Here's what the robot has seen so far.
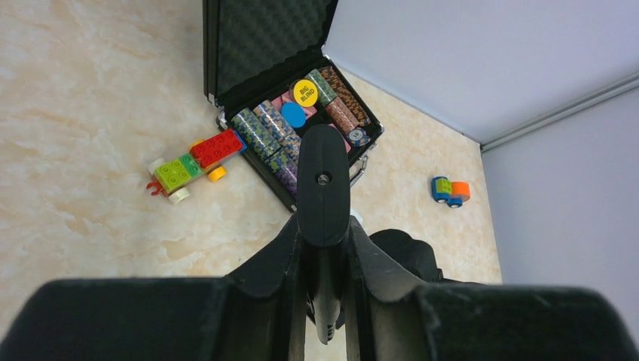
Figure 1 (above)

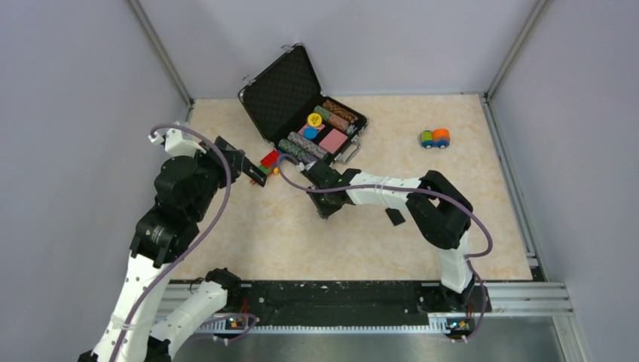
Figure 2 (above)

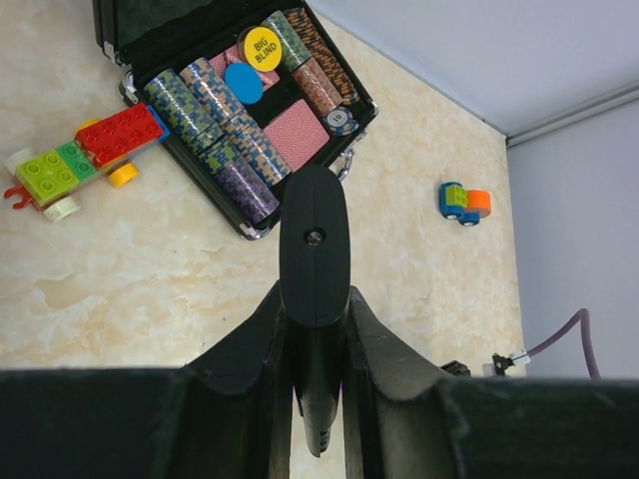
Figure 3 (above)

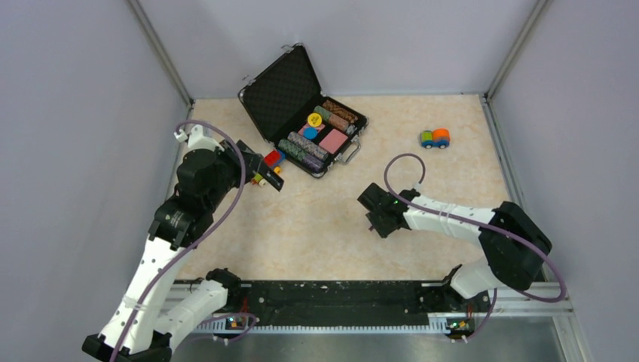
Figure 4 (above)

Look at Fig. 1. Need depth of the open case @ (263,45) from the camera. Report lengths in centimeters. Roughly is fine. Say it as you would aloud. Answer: Fifty centimetres
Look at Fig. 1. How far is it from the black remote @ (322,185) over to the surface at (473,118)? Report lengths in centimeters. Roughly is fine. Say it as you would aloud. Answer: Ninety-six centimetres
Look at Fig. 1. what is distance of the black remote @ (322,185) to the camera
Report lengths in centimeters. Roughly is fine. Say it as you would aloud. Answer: Nine centimetres
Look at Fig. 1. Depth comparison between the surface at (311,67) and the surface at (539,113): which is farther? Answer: The surface at (539,113)
